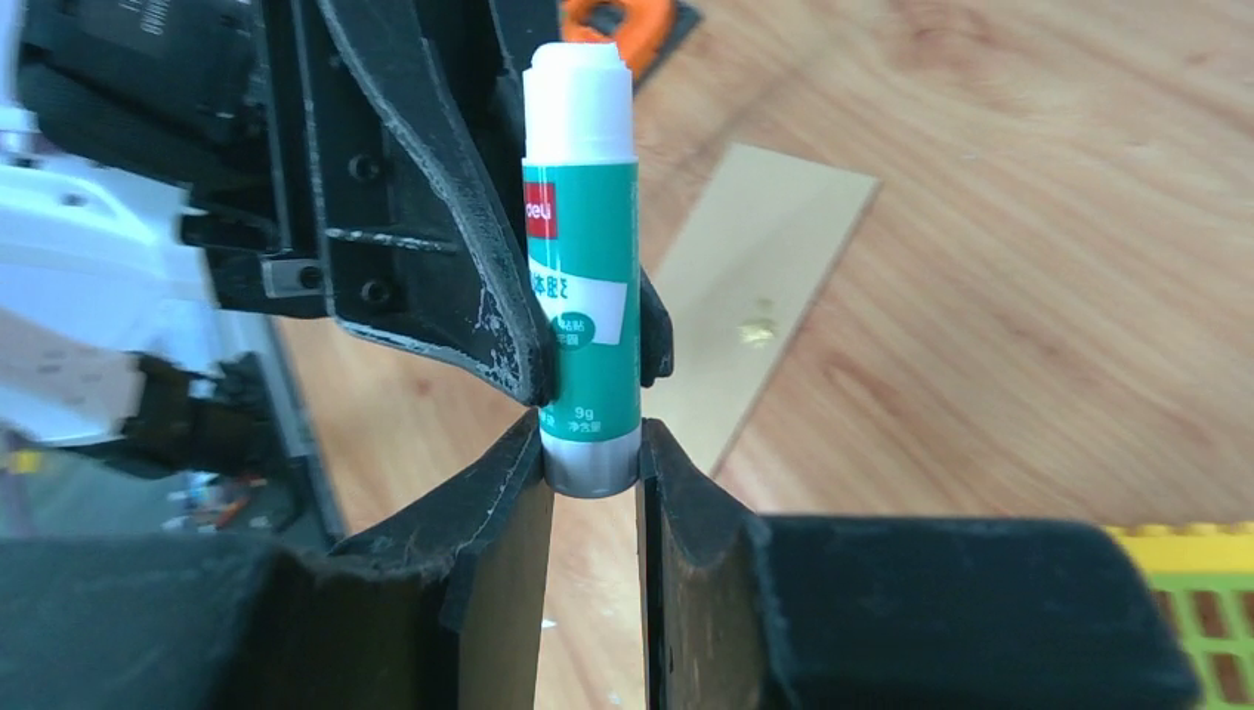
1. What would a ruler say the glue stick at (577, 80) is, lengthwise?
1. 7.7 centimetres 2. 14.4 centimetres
1
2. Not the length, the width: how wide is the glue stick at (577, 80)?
1.8 centimetres.
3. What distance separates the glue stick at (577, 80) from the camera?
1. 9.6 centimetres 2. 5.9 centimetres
1
